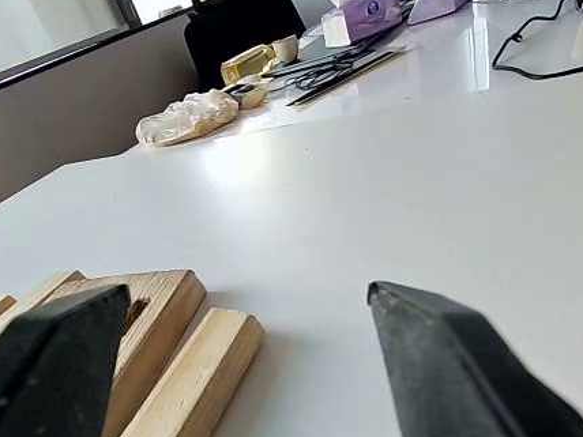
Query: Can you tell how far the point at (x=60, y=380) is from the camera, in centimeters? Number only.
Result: 6.6
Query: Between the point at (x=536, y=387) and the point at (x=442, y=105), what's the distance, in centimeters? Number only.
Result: 45.2
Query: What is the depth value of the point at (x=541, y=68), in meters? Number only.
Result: 0.466
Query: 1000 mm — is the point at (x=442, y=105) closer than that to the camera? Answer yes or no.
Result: yes
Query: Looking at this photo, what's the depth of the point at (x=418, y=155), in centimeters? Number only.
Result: 38.6
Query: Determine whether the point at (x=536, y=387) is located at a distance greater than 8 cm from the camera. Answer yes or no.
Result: no
